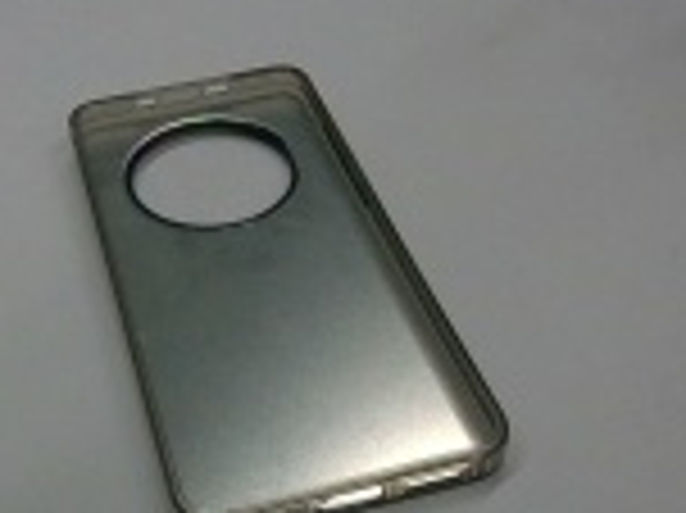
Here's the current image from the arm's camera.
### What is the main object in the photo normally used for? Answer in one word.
Protection

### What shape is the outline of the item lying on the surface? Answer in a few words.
A rectangle with rounded corners

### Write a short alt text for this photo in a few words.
Translucent grey phone case on a pale surface

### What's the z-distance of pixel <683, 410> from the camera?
25.0 cm

